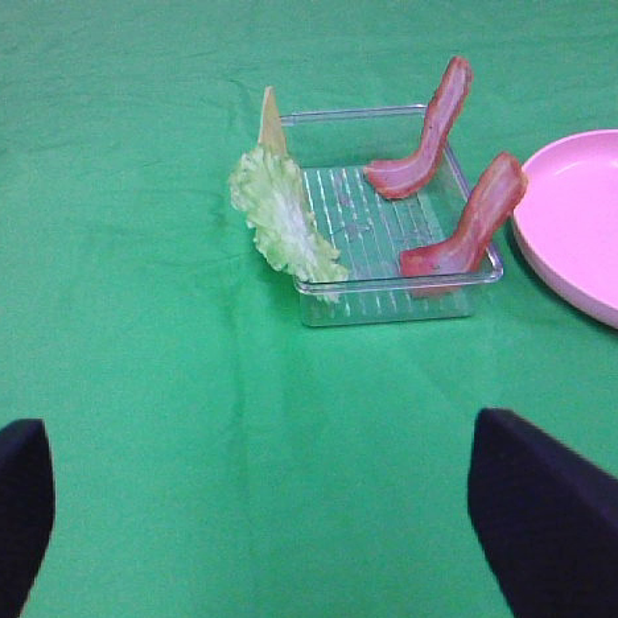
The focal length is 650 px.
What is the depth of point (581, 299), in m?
0.437
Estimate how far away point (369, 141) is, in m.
0.555
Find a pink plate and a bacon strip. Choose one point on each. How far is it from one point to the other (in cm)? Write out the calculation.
Pink plate: pixel (598, 214), depth: about 50.9 cm
Bacon strip: pixel (396, 178), depth: about 53.9 cm
Gap in the image plane: about 15.3 cm
Depth gap = 53.9 - 50.9 = 3.0 cm
Total distance = sqrt(gap in the image plane^2 + depth gap^2) = sqrt(15.3^2 + 3.0^2) = 15.6 cm
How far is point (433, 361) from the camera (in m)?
0.429
